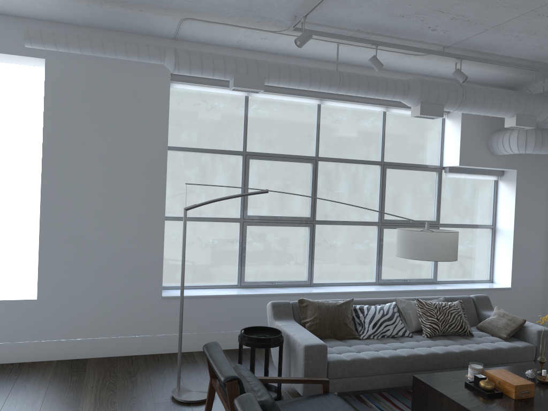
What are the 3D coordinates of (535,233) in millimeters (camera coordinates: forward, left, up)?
(6448, -3559, -382)

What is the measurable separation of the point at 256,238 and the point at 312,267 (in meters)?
14.9

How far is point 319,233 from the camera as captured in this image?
22.4 metres

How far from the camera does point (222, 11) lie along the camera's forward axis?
4.05m

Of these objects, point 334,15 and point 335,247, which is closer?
point 334,15

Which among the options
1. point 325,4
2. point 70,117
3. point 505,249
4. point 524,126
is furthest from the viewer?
point 505,249

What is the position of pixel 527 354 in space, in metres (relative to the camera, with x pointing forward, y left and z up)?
(4.33, -2.31, -1.36)

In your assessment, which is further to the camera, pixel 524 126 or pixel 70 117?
pixel 524 126

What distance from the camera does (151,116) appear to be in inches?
189

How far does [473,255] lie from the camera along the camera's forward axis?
2765cm

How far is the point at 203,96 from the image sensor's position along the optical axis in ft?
65.4

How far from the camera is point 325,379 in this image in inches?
134

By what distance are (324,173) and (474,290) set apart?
16.9 metres

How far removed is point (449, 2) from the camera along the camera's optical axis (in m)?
3.68

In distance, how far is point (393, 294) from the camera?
5.76 meters

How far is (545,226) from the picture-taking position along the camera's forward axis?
650 cm

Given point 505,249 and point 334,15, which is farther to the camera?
point 505,249

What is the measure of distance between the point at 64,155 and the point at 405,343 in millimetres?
3634

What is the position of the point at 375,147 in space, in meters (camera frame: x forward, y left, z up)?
(24.95, -5.36, 3.05)

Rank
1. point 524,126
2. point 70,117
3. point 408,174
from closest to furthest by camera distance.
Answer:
point 70,117, point 524,126, point 408,174

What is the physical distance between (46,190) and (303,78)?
105 inches

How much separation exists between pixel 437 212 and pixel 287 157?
224 cm

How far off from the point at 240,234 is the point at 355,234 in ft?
63.0
